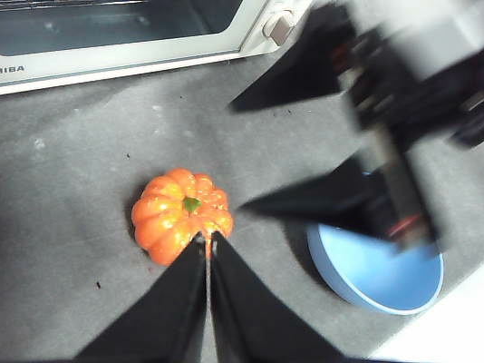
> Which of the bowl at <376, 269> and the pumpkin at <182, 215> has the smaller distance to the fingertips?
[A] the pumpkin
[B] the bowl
A
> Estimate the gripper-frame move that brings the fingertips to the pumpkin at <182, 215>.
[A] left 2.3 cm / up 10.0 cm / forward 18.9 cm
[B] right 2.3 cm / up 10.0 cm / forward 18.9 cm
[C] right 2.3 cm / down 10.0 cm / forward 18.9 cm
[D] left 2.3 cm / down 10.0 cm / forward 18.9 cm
D
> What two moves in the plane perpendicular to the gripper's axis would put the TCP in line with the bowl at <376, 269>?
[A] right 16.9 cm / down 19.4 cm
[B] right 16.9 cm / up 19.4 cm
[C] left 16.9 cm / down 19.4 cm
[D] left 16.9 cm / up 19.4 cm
A
